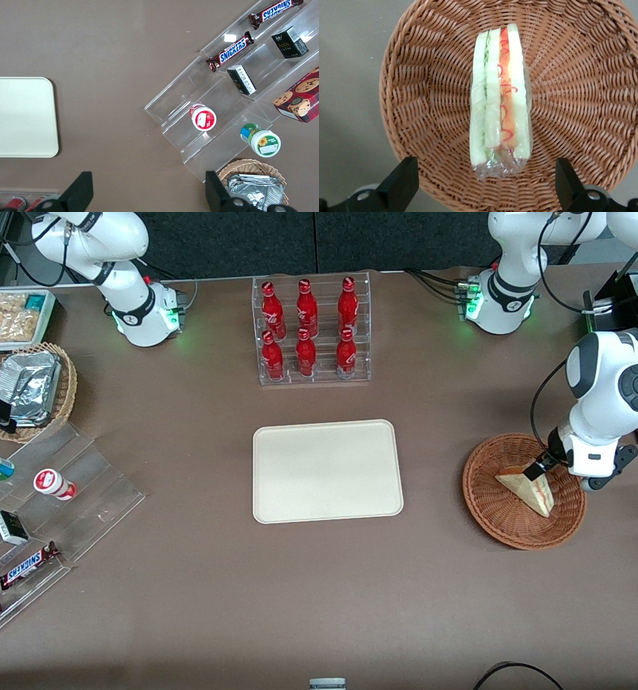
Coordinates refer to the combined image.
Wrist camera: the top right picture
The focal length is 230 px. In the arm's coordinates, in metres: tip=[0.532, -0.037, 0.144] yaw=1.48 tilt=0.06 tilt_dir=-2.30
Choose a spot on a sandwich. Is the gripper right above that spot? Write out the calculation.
Sandwich: pixel (500, 101)
Where the gripper would land: (490, 152)
Gap right in the image ≈ 0.006 m
Gap up in the image ≈ 0.035 m
Image right, in the arm's axes = (cos(yaw), sin(yaw)) = (cos(1.48), sin(1.48)) = (0.091, 0.996)
Image up, in the arm's axes = (-sin(yaw), cos(yaw)) = (-0.996, 0.091)
Move = gap right * image right + gap up * image up = 0.006 * (0.091, 0.996) + 0.035 * (-0.996, 0.091) = (-0.034, 0.009) m
Target = tip + move = (0.532, -0.037) + (-0.034, 0.009) = (0.498, -0.028) m
Distance to move = sqrt((-0.034)^2 + 0.009^2) = 0.035 m
Lined up (within 0.02 m)? 0.035 >= 0.02, so no
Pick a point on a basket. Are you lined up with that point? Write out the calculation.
Basket: pixel (595, 90)
Where the gripper would land: (490, 152)
Gap right in the image ≈ 0.116 m
Gap up in the image ≈ 0.030 m
Image right, in the arm's axes = (cos(yaw), sin(yaw)) = (cos(1.48), sin(1.48)) = (0.091, 0.996)
Image up, in the arm's axes = (-sin(yaw), cos(yaw)) = (-0.996, 0.091)
Move = gap right * image right + gap up * image up = 0.116 * (0.091, 0.996) + 0.030 * (-0.996, 0.091) = (-0.019, 0.118) m
Target = tip + move = (0.532, -0.037) + (-0.019, 0.118) = (0.513, 0.081) m
Distance to move = sqrt((-0.019)^2 + 0.118^2) = 0.120 m
Lined up (within 0.02 m)? 0.120 >= 0.02, so no
